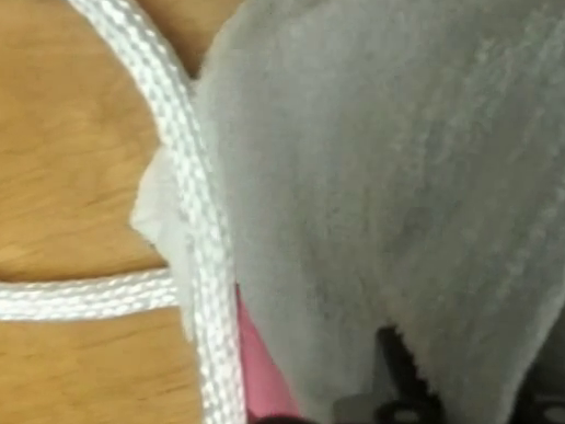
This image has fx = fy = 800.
- the surface at column 70, row 407–the surface at column 508, row 75 distance: 21.0cm
- estimated 3D distance, the surface at column 499, row 209 to the surface at column 62, row 141: 16.9cm
- depth to the surface at column 62, row 141: 26.7cm
- the surface at column 172, row 413 observed depth: 28.8cm
- front-most of the surface at column 499, row 209, the surface at column 70, row 407: The surface at column 499, row 209
- range to the surface at column 508, row 75: 14.8cm
